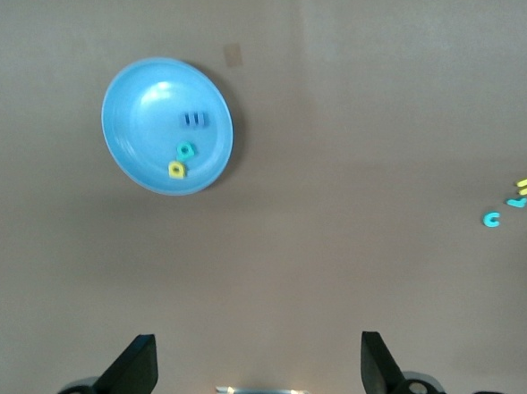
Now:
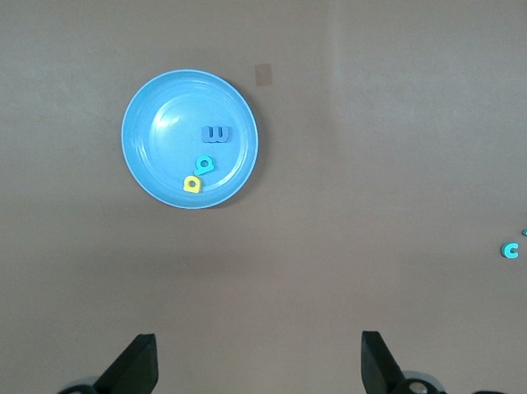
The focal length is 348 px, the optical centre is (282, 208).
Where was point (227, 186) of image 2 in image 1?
[209, 170]
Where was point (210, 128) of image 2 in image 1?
[186, 115]
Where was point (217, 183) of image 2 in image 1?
[200, 168]
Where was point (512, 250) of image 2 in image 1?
[492, 219]
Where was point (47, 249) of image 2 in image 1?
[57, 232]
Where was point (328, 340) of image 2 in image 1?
[316, 303]
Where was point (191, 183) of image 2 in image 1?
[174, 170]
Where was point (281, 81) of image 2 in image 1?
[251, 61]
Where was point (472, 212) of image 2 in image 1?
[453, 183]
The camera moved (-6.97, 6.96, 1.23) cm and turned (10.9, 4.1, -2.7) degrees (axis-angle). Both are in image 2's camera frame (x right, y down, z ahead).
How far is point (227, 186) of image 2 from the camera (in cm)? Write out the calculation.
In image 1: (209, 170)
Lens distortion: small
Corrected for the turn = (209, 170) rotated by (-10.9, -4.1, 2.7) degrees = (183, 232)
Disparity in y = 232 - 186 = 46 px
Pixels from centre = 232 - 208 = 24 px
Depth = (focal length * move down - pixels from centre * move ahead) / disparity = (348 * 6.96 - 24 * 1.23) / 46 = (2422.08 - 29.52) / 46 = 2392.56 / 46 = 52.0 cm
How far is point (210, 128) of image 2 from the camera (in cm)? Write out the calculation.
In image 1: (186, 115)
Lens distortion: small
Corrected for the turn = (186, 115) rotated by (-10.9, -4.1, 2.7) degrees = (165, 177)
Disparity in y = 177 - 128 = 49 px
Pixels from centre = 177 - 208 = -31 px
Depth = (focal length * move down - pixels from centre * move ahead) / disparity = (348 * 6.96 - (-31) * 1.23) / 49 = (2422.08 - (-38.13)) / 49 = 2460.21 / 49 = 50.2 cm
